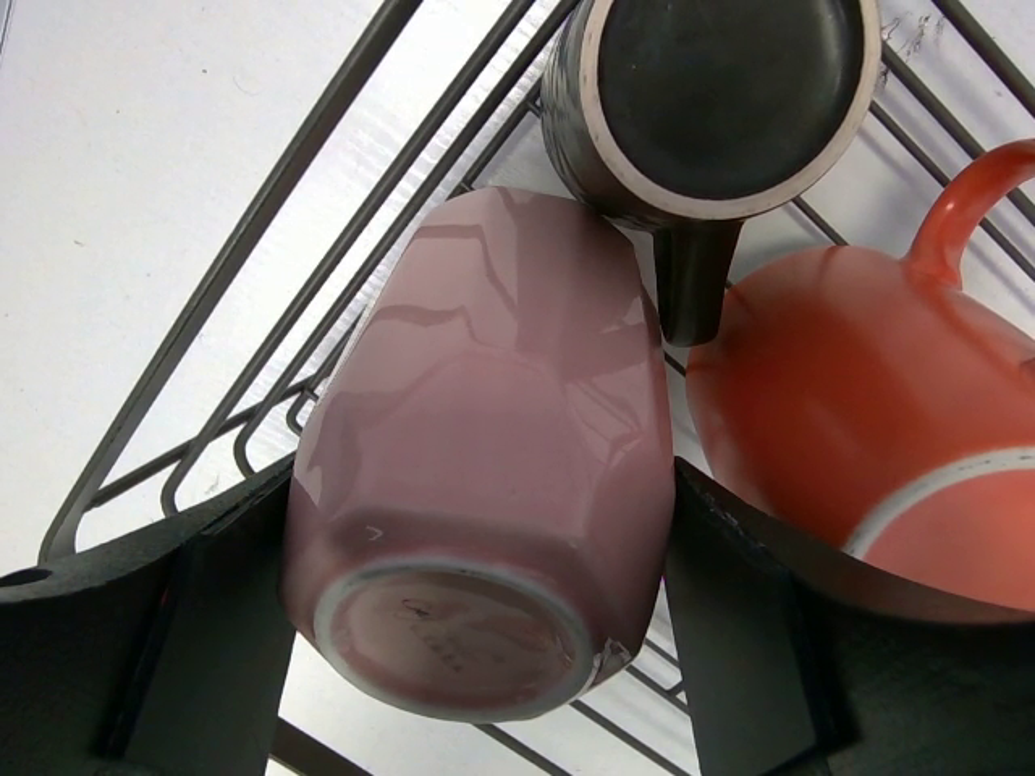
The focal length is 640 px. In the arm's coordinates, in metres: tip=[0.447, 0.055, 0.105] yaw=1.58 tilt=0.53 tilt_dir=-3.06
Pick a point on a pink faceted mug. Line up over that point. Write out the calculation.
Pink faceted mug: pixel (479, 513)
Where the gripper would land: (490, 467)
Gap right in the image ≈ 0.004 m
Gap up in the image ≈ 0.019 m, after correcting for the viewing angle (in raw pixels, the point is below the landing spot)
Image right, in the arm's axes = (cos(yaw), sin(yaw)) = (cos(1.58), sin(1.58)) = (-0.009, 1.000)
Image up, in the arm's axes = (-sin(yaw), cos(yaw)) = (-1.000, -0.009)
Move = gap right × image right + gap up × image up = 0.004 × (-0.009, 1.000) + 0.019 × (-1.000, -0.009) = (-0.019, 0.004) m
New position = tip + move = (0.447, 0.055) + (-0.019, 0.004) = (0.428, 0.059) m
Distance to move = √((-0.019)² + 0.004²) = 0.019 m
Lined up before the move (within 0.02 m)? 0.019 < 0.02, so yes
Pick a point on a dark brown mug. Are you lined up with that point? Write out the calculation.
Dark brown mug: pixel (696, 113)
Where the gripper would land: (490, 467)
Gap right in the image ≈ 0.038 m
Gap up in the image ≈ 0.076 m
Image right, in the arm's axes = (cos(yaw), sin(yaw)) = (cos(1.58), sin(1.58)) = (-0.009, 1.000)
Image up, in the arm's axes = (-sin(yaw), cos(yaw)) = (-1.000, -0.009)
Move = gap right × image right + gap up × image up = 0.038 × (-0.009, 1.000) + 0.076 × (-1.000, -0.009) = (-0.076, 0.037) m
New position = tip + move = (0.447, 0.055) + (-0.076, 0.037) = (0.371, 0.092) m
Distance to move = √((-0.076)² + 0.037²) = 0.085 m
Lined up (within 0.02 m)? 0.085 ≥ 0.02, so no
